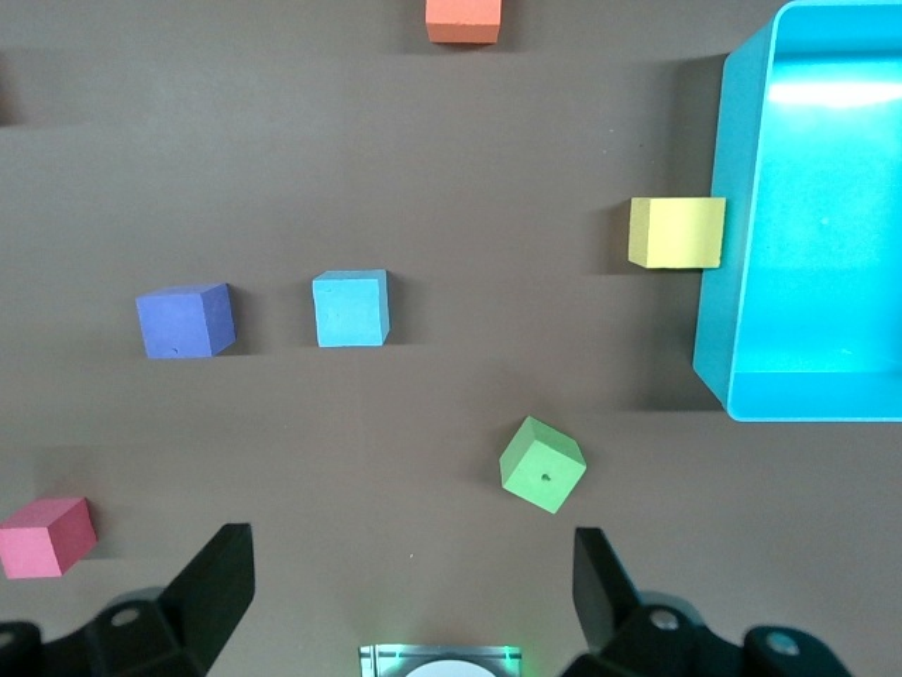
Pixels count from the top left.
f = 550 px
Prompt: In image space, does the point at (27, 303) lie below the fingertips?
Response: No.

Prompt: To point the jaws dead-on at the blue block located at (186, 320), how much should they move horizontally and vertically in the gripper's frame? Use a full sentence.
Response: The alignment correction needed for the blue block located at (186, 320) in gripper coordinates is 9.1 in left and 1.5 in up.

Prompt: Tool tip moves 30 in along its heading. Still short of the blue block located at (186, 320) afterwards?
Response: No

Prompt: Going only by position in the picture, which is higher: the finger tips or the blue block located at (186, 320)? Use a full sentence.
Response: The blue block located at (186, 320) is higher in the picture.

